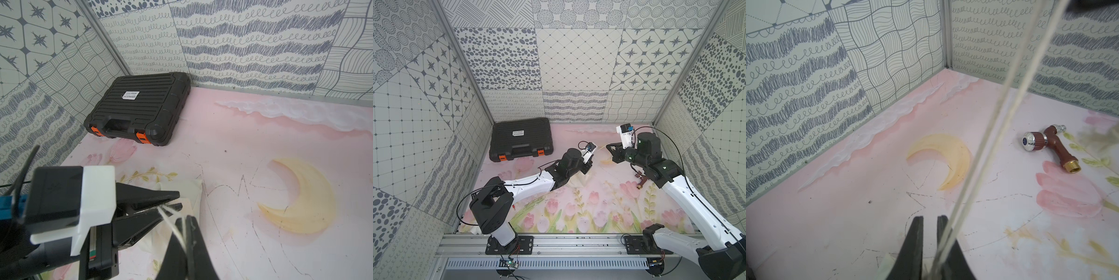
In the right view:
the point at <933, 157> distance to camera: 37 centimeters
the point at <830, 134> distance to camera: 46 centimeters
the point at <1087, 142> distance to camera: 35 centimeters
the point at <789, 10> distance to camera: 30 centimeters
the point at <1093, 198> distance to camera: 28 centimeters
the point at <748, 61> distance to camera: 29 centimeters
